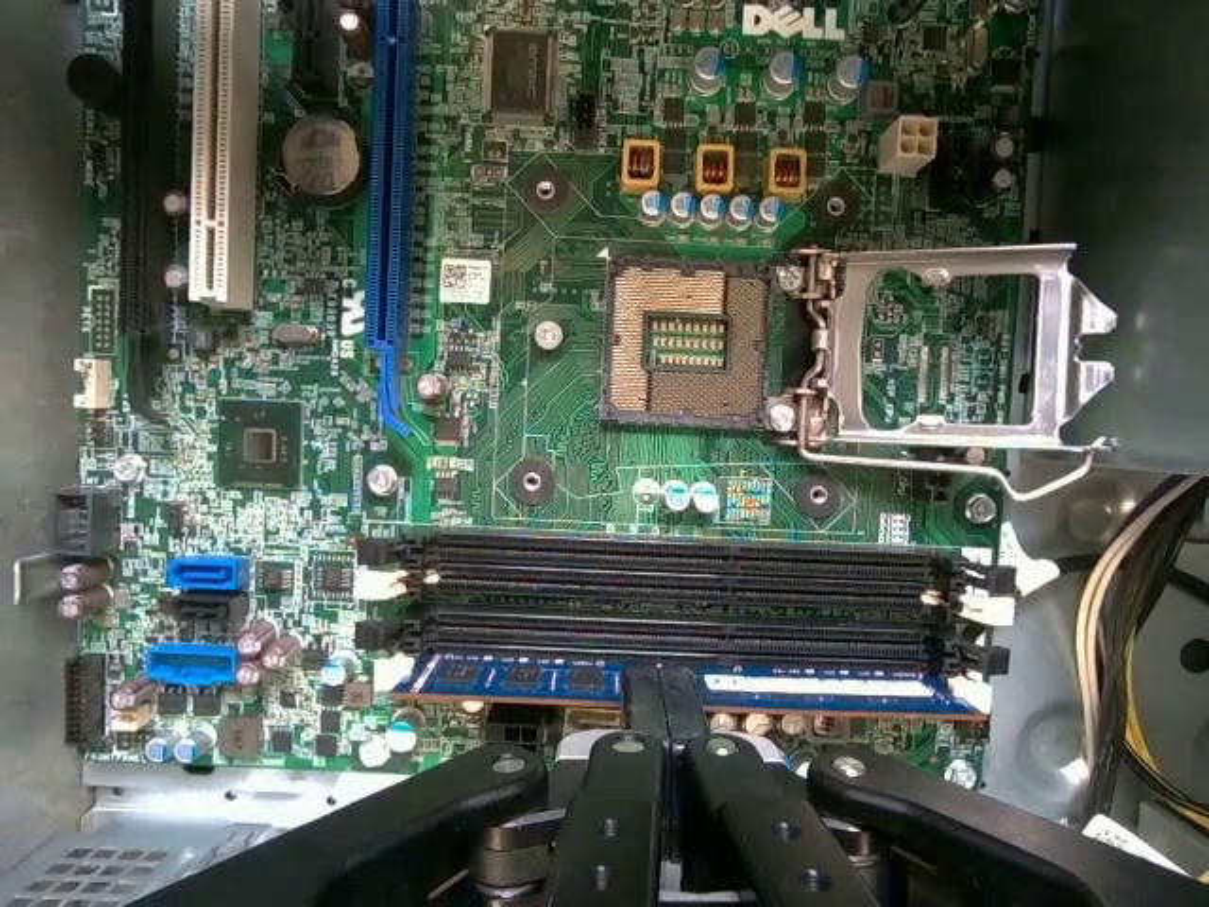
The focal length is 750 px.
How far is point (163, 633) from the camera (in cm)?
19.8
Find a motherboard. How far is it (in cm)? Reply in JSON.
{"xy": [546, 435], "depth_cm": 19.5}
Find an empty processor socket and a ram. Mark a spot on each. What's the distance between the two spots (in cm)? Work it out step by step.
Empty processor socket: pixel (684, 341), depth ≈ 19.3 cm
Ram: pixel (509, 675), depth ≈ 18.5 cm
Gap across the image ≈ 9.5 cm
Depth gap = 19.3 - 18.5 = 0.8 cm
Total distance = √(gap across the image² + depth gap²) = √(9.5² + 0.8²) = 9.5 cm
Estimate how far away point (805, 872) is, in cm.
7.9
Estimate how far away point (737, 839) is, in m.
0.086
